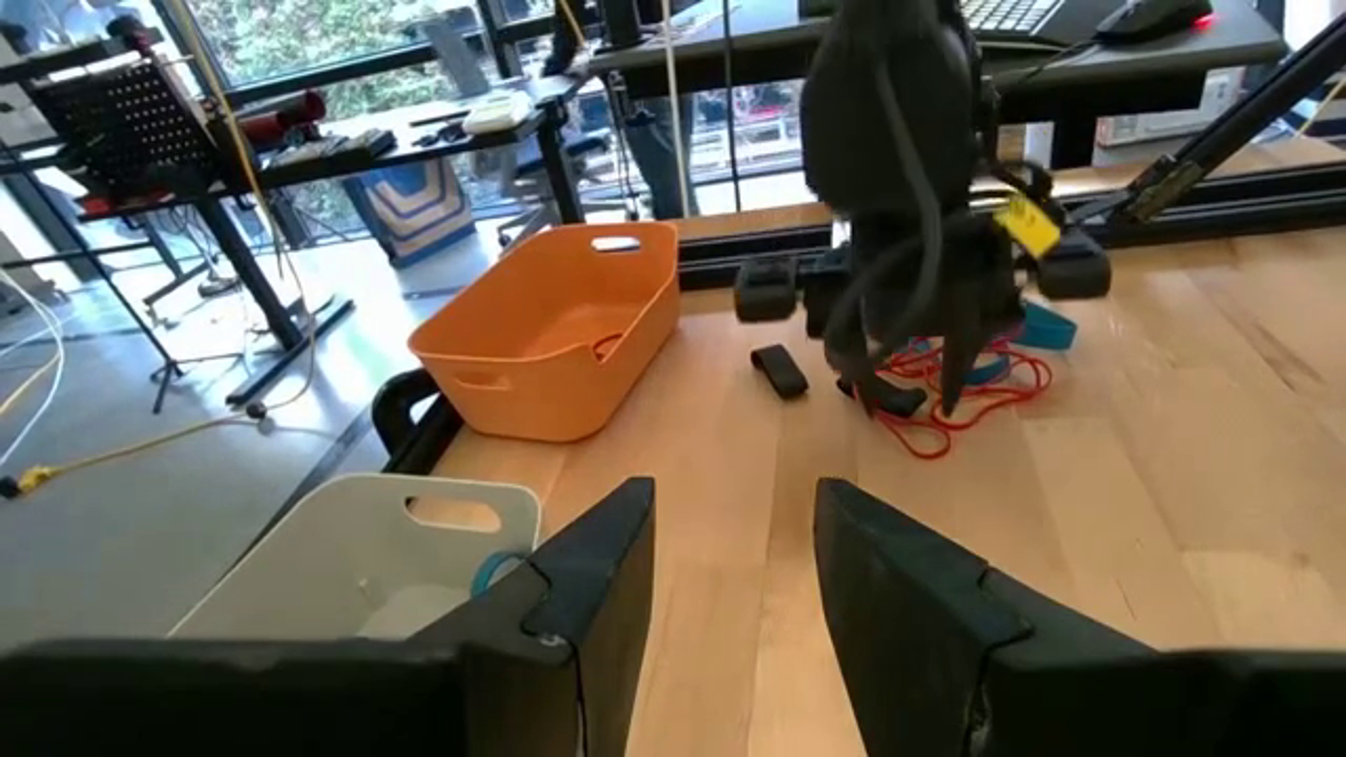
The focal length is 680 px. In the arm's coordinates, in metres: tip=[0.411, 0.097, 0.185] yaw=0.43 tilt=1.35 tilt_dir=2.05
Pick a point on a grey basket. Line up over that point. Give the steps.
Grey basket: pixel (360, 558)
Spot straight below the gripper: below the picture
Gap right in the picture ≈ -0.216 m
Gap up in the picture ≈ 0.169 m
Picture right, in the arm's axes = (cos(yaw), sin(yaw)) = (cos(0.43), sin(0.43)) = (0.909, 0.417)
Picture up, in the arm's axes = (-sin(yaw), cos(yaw)) = (-0.417, 0.909)
Move = gap right × picture right + gap up × picture up = -0.216 × (0.909, 0.417) + 0.169 × (-0.417, 0.909) = (-0.267, 0.064) m
Goal = tip + move = (0.411, 0.097) + (-0.267, 0.064) = (0.144, 0.161) m
Length of the move = √((-0.267)² + 0.064²) = 0.275 m
Already lined up (within 0.02 m)? 0.275 ≥ 0.02, so no
